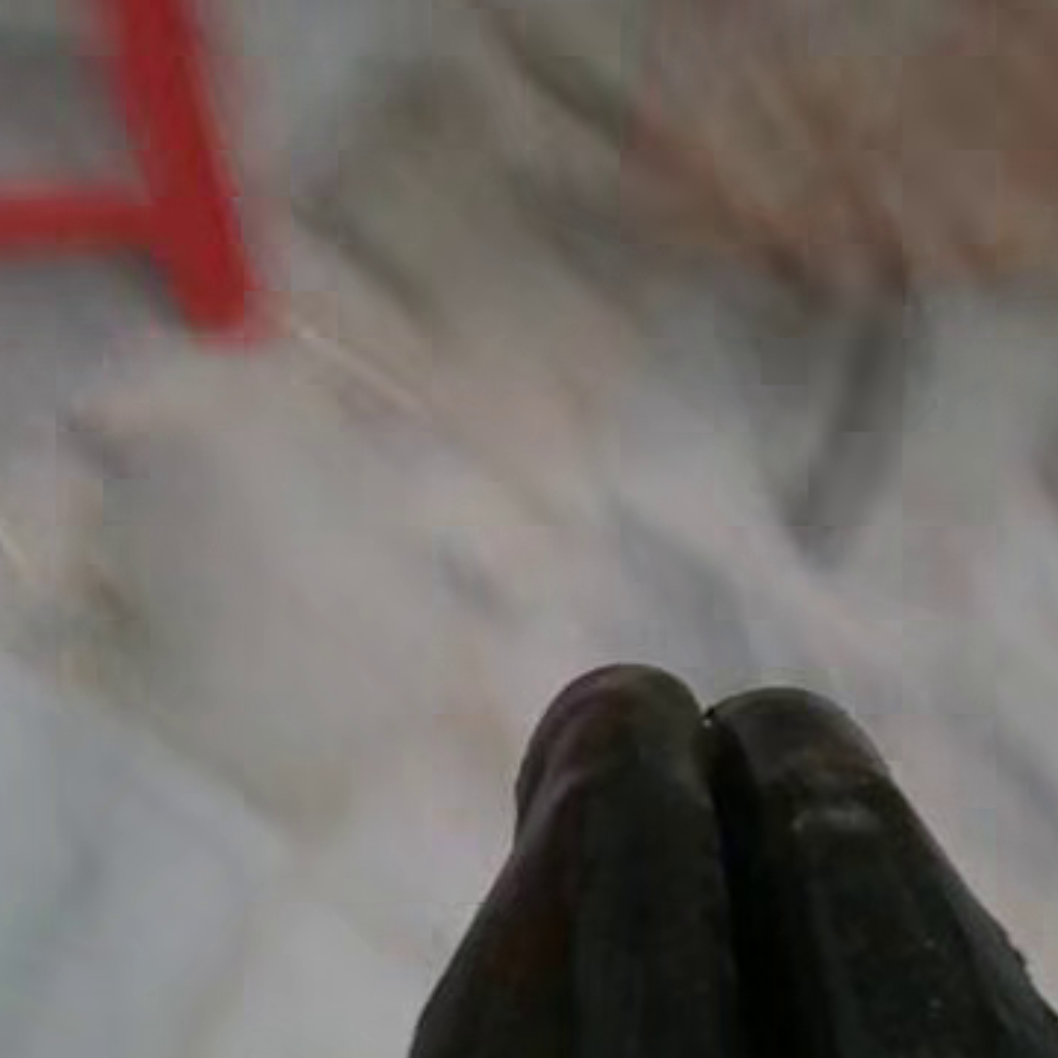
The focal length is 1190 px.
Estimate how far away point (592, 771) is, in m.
0.074
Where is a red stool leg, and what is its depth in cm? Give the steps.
Position in the image: (186, 195)
Edges: (137, 151), (215, 134)
Apparent size = √((215 − 137)² + (151 − 134)²) = 80 px
True size ≈ 4.9 cm
Depth = focal length × true size / apparent size = 1190 × 4.9 / 80 = 72.9 cm
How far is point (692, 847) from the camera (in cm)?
6.8
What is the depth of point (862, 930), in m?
0.063
